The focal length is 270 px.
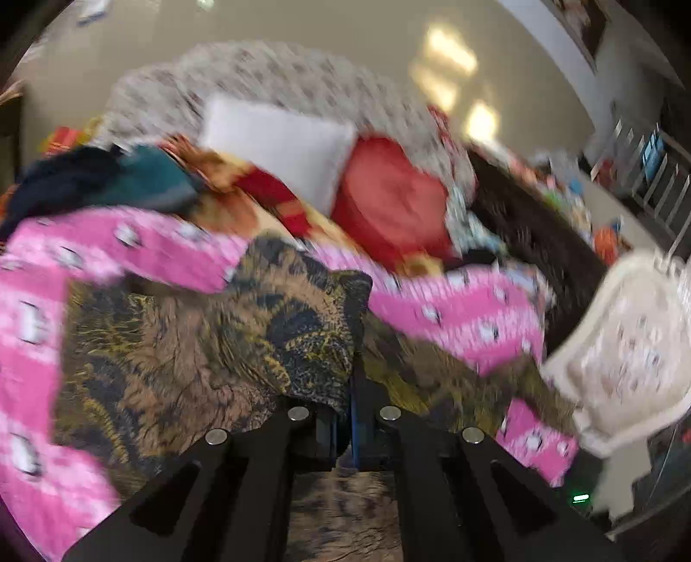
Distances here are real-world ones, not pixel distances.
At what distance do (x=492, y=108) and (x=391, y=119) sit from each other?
765 millimetres

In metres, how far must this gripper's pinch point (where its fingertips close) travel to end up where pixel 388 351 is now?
0.214

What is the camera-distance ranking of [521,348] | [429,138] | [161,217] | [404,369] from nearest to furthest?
[404,369], [161,217], [521,348], [429,138]

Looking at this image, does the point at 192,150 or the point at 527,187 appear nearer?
the point at 192,150

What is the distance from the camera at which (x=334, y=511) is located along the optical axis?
17.9 centimetres

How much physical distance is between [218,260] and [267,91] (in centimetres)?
53.3

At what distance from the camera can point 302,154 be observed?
0.591 meters

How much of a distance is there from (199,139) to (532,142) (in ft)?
5.447

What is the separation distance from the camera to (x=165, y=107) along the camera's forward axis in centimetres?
48.1

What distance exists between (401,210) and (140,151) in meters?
0.702

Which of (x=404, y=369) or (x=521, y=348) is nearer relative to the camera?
(x=404, y=369)

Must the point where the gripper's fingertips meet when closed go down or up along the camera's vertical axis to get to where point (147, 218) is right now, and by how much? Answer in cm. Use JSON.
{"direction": "up", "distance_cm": 15.1}

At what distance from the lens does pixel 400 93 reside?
26.39 inches

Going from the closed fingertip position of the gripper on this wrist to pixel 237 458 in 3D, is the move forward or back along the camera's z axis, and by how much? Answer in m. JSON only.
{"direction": "back", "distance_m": 0.076}

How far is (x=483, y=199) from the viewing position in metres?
1.029

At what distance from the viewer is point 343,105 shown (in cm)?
63.3

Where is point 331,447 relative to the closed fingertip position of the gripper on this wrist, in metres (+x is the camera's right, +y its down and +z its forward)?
(-0.003, 0.010, -0.064)

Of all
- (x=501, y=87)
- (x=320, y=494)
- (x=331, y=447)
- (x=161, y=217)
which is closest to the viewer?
(x=331, y=447)

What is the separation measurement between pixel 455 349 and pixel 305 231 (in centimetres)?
36.7

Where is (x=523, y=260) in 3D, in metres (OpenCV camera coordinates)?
(0.687, -0.117, 0.841)

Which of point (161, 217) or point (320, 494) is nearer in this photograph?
point (320, 494)

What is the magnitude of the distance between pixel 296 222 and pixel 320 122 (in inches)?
13.07

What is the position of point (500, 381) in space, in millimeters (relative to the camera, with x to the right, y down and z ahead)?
(228, 132, 323)

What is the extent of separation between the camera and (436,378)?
0.296 metres

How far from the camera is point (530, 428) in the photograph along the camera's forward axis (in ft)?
1.189

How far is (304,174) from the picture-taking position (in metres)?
0.609

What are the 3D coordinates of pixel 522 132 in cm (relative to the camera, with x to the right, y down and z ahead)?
(100.8, -89.2, 103.9)
